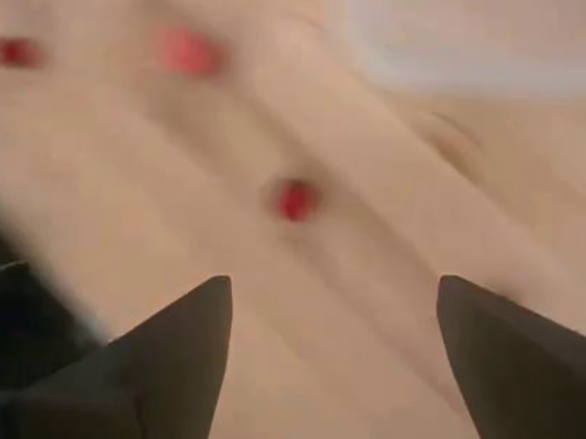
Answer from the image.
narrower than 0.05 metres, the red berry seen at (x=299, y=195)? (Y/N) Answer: Y
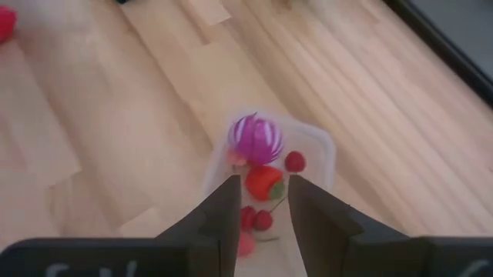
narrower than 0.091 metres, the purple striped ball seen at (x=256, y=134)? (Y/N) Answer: Y
